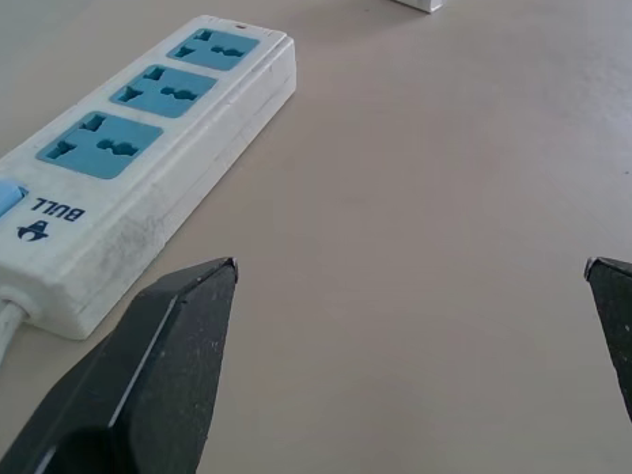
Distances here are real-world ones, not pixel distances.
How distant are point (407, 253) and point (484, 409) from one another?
7.0cm

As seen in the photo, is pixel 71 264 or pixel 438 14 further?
pixel 438 14

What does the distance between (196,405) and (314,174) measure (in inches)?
6.72

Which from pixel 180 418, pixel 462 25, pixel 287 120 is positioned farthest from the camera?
pixel 462 25

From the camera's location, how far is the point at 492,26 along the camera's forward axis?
350 millimetres

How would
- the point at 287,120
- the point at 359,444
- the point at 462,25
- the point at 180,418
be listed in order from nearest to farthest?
the point at 180,418, the point at 359,444, the point at 287,120, the point at 462,25

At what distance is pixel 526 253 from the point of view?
0.690 feet

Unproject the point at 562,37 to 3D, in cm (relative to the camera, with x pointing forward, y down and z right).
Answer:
(34.1, -13.4, 16.4)

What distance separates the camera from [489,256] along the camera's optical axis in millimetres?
210

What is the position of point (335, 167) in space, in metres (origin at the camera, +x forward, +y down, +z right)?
(0.247, -0.032, 0.009)

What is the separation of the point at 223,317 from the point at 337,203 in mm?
137

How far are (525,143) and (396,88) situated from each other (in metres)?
0.08

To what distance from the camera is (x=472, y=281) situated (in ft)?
0.66

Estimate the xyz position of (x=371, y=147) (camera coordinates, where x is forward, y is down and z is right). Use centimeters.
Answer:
(25.8, -4.4, 2.7)

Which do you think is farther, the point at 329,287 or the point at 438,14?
the point at 438,14

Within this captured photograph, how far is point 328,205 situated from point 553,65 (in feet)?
0.62

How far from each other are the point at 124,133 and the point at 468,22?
0.25 m

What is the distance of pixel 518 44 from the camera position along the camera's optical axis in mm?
333

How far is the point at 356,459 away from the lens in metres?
0.15

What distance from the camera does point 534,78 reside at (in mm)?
306

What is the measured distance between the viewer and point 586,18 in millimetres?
362

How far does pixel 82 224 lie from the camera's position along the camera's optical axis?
0.17m
